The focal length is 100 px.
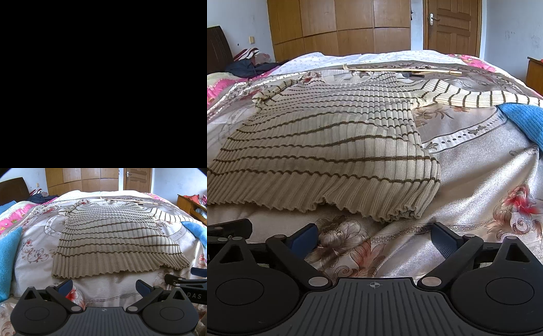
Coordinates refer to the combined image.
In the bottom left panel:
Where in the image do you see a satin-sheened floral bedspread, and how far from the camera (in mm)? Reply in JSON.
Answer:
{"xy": [116, 292], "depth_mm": 158}

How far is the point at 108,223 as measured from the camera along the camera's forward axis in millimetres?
284

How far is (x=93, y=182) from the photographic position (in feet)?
5.441

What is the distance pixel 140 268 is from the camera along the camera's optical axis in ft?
0.611

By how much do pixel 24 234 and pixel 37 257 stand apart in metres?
0.210

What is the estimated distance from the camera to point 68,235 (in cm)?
26.2

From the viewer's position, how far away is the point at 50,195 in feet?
2.972

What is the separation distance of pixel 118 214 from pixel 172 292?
0.376 m

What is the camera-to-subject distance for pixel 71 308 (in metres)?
0.060

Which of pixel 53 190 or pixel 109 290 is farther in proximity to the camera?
pixel 53 190

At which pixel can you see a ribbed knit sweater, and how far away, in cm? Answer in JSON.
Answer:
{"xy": [109, 240], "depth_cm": 24.5}

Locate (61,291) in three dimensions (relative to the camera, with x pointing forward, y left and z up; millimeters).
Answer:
(97, 48, -38)

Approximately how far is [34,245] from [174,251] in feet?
1.401

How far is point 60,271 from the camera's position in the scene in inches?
7.13

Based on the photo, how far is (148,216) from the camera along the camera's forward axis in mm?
392

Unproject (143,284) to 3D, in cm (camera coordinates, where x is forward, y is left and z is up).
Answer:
(10.8, -4.7, -3.3)

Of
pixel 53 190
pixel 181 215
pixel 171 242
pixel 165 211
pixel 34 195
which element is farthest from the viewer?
pixel 53 190

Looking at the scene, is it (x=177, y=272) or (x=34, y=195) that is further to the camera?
(x=34, y=195)

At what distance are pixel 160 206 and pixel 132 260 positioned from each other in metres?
0.550
